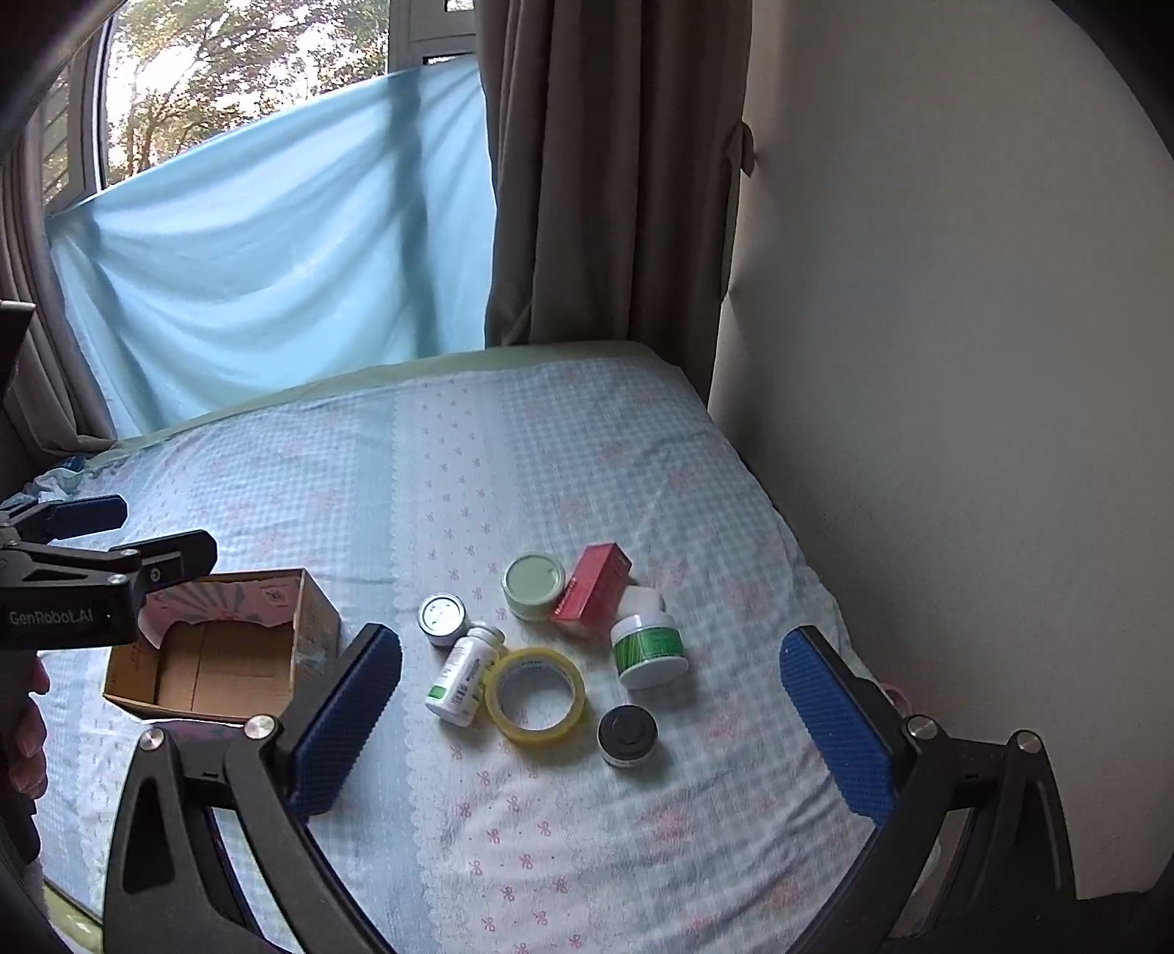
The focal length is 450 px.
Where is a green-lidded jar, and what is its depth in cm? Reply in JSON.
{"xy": [646, 643], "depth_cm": 40.3}
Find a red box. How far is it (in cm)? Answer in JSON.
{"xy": [585, 610], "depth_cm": 44.2}
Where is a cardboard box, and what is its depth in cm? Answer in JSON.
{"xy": [226, 671], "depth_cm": 39.2}
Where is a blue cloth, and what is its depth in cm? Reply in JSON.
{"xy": [323, 236], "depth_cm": 74.5}
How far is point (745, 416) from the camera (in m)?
0.884
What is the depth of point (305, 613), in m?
0.377
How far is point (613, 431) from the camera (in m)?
0.689
